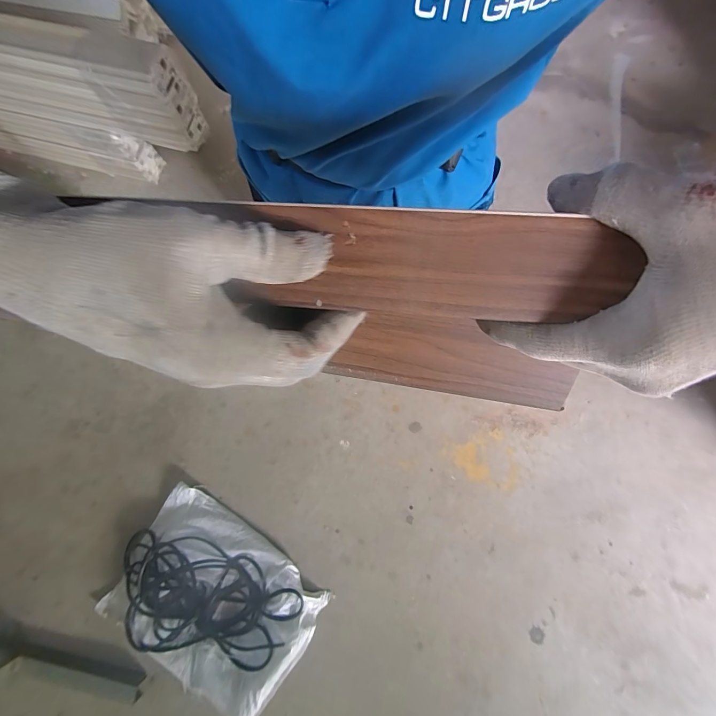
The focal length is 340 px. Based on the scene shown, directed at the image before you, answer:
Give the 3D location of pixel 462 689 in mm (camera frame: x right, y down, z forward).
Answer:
(284, 898, 932)

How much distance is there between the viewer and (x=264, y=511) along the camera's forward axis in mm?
1085

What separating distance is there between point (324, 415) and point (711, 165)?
1.63 m

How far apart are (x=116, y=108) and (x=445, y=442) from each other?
1.35 meters

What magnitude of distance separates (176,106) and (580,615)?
5.815ft

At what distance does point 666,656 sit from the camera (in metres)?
0.92

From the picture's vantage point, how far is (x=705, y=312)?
13.2cm

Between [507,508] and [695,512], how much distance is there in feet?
1.78

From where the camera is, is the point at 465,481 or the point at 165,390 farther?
the point at 165,390

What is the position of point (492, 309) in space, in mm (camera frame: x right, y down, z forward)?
(66, -24, 170)

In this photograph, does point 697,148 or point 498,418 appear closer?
point 498,418

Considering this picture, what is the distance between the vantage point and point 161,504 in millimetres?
1098

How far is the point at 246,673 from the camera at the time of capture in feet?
3.07

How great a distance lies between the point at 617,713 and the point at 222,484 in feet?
4.09

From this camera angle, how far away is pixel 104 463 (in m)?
1.12

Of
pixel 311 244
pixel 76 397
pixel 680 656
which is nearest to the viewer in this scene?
pixel 311 244

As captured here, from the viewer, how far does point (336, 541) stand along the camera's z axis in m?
1.05

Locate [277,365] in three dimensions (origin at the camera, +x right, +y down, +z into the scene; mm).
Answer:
(-36, 3, 155)

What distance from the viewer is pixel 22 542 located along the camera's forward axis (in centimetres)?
106.6

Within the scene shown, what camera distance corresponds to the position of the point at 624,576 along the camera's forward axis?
3.208 ft

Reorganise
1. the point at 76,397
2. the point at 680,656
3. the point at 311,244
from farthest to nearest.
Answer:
the point at 76,397 → the point at 680,656 → the point at 311,244

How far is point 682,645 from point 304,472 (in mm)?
1140

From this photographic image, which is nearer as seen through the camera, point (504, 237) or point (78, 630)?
point (504, 237)
